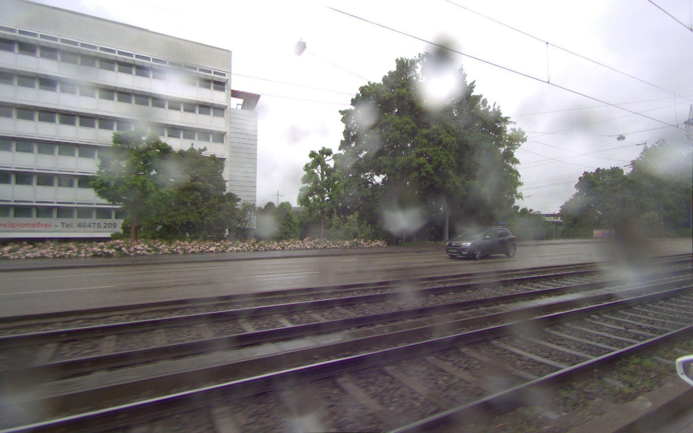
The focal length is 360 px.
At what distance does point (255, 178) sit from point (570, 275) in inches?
2438

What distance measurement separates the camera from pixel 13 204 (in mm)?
38234

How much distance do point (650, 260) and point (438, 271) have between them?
432 inches

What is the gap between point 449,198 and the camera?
28175 mm

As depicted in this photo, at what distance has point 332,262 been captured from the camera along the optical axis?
47.0 feet

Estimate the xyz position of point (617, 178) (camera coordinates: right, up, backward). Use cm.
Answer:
(4276, 622, -5672)

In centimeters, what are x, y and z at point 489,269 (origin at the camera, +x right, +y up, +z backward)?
(469, -160, -1188)

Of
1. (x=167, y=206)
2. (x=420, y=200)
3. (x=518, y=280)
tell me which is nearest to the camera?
(x=518, y=280)

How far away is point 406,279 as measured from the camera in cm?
987

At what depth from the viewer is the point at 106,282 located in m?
9.44

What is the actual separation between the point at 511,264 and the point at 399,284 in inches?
210

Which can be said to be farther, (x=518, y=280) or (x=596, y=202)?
(x=596, y=202)

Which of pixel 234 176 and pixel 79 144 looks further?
pixel 234 176

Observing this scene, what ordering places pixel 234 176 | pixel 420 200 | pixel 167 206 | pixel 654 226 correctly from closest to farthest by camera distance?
pixel 420 200, pixel 167 206, pixel 654 226, pixel 234 176

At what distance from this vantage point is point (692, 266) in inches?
556

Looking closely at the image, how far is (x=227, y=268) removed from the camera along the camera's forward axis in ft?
41.2

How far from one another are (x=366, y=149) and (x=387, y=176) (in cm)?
893

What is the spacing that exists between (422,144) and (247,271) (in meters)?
18.3

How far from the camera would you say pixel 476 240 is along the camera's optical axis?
57.4 feet

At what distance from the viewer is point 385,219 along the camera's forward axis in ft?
131

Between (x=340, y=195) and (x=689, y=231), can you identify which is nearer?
(x=340, y=195)

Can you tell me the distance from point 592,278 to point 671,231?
60461 millimetres

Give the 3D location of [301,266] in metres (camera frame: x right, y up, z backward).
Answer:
(-1.77, -1.69, -13.20)
